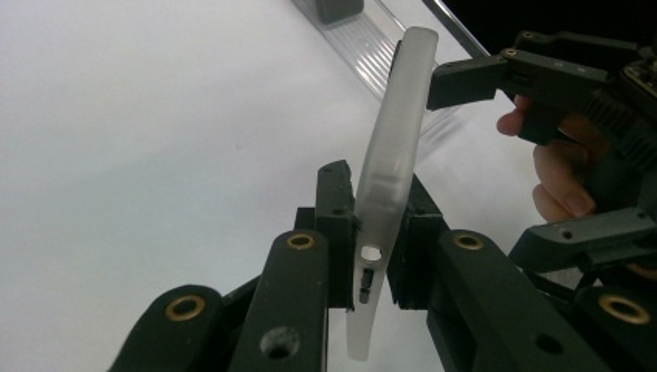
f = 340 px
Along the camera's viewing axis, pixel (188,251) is 211 mm out.
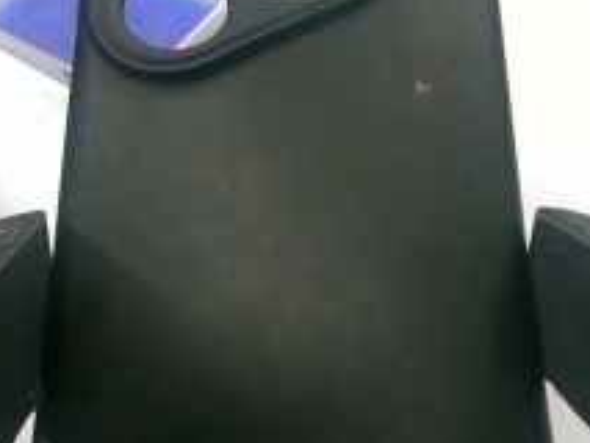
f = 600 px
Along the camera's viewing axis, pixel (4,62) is 294 mm out.
